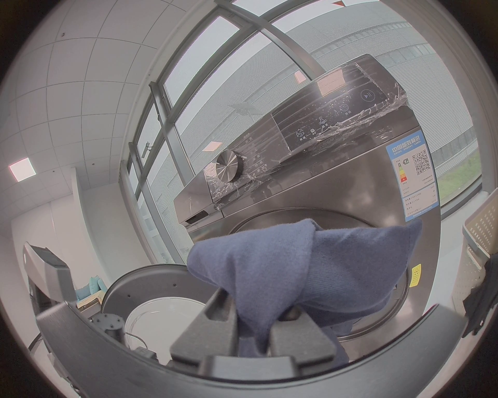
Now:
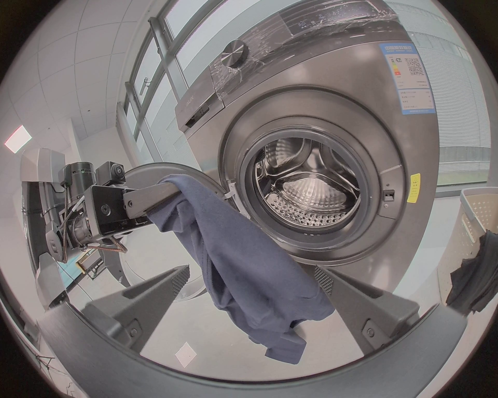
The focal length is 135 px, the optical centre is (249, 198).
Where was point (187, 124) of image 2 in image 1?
[187, 221]
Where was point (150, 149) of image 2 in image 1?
[149, 208]
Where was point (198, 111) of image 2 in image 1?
[197, 213]
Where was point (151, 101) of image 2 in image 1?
[152, 165]
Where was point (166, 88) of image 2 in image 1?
[165, 152]
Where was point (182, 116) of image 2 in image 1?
[182, 212]
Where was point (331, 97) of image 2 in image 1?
[331, 217]
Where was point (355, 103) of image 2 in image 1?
[356, 221]
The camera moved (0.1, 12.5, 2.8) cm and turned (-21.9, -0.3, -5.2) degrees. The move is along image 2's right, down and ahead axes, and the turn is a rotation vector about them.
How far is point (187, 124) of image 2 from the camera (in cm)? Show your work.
In image 1: (187, 221)
Lens distortion: too large to triangulate
Estimated depth: about 35.7 cm
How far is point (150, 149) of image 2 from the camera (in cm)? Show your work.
In image 1: (149, 208)
Lens distortion: too large to triangulate
Estimated depth: about 213.6 cm
